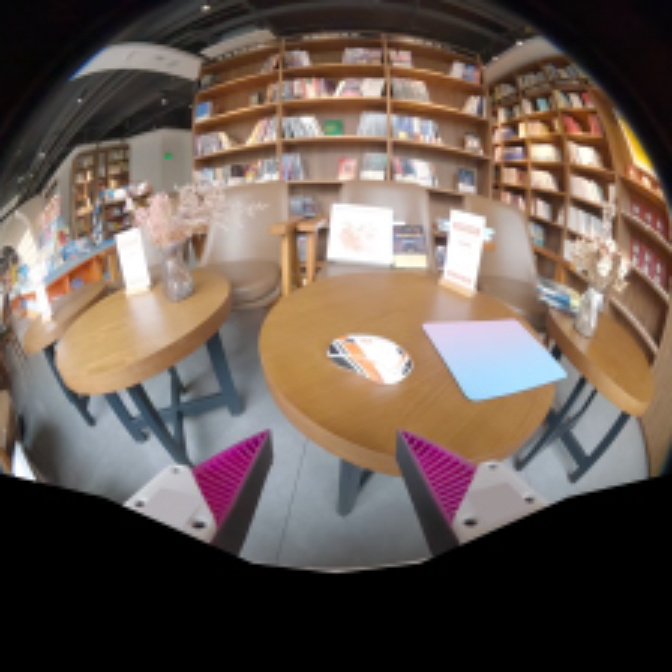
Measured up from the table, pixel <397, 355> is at 3 centimetres.
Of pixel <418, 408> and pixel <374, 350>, pixel <374, 350> is higher.
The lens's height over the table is 25 centimetres.
